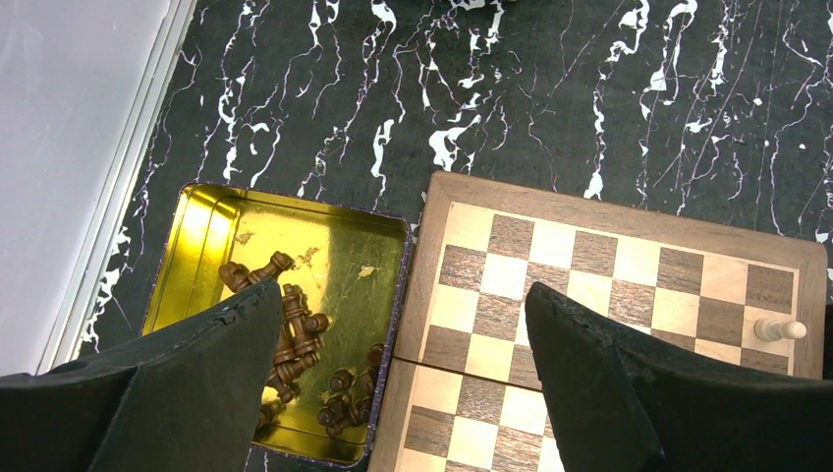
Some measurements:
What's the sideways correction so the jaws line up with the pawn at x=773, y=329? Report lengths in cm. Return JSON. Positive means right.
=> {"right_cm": 24.9}
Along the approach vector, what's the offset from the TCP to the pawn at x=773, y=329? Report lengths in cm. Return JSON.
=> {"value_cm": 5.3}
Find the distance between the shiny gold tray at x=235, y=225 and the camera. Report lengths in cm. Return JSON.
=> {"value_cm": 35.3}
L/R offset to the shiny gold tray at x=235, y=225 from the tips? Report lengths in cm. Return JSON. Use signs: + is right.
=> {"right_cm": -14.2}
